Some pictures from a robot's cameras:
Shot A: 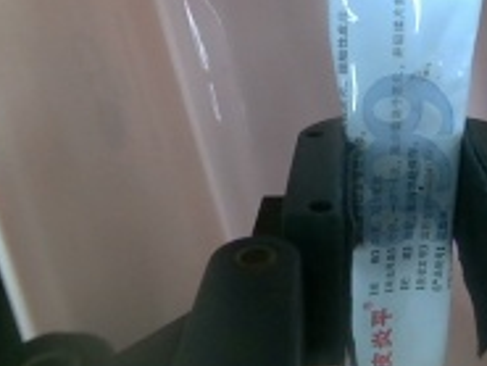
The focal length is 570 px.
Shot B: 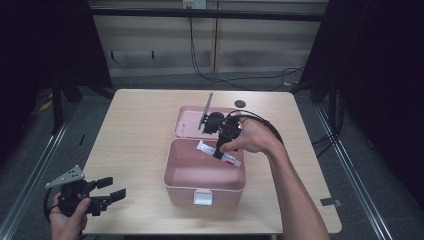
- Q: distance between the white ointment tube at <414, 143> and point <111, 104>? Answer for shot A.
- 136 millimetres
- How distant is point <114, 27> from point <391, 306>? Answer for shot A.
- 151 millimetres
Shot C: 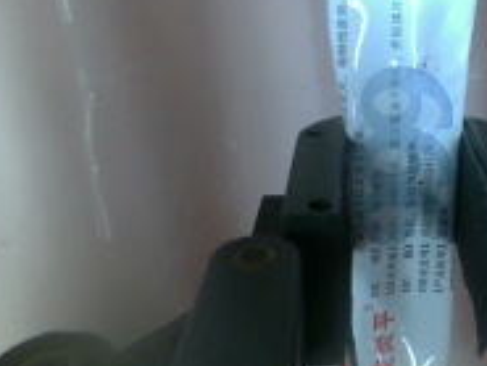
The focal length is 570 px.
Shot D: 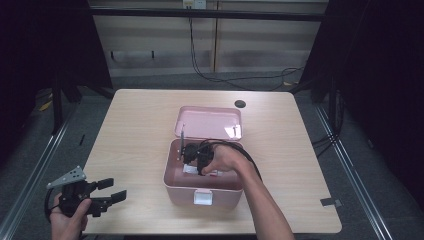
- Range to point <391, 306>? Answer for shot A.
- 118 millimetres
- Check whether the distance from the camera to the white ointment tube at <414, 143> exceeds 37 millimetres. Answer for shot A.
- Yep
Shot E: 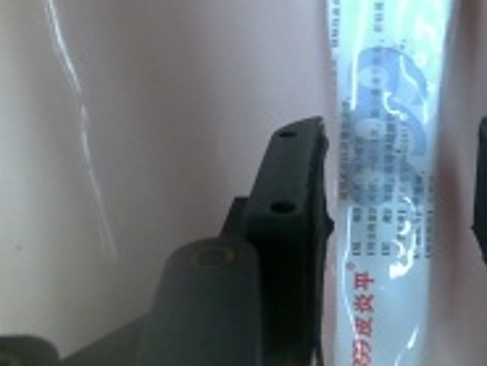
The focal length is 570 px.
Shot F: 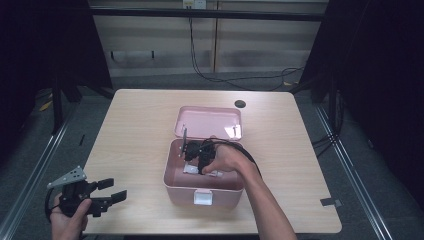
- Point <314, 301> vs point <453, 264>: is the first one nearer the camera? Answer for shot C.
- Yep
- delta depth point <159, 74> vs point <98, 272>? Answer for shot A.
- 63 millimetres
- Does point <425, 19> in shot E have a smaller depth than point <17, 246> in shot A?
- Yep
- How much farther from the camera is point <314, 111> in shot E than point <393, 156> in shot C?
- 40 millimetres
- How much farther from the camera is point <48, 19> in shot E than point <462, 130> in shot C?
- 45 millimetres
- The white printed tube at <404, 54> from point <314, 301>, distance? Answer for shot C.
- 38 millimetres
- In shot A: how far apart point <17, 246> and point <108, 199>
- 44 millimetres
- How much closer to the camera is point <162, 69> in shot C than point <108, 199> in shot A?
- 74 millimetres
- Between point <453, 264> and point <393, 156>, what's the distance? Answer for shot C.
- 29 millimetres
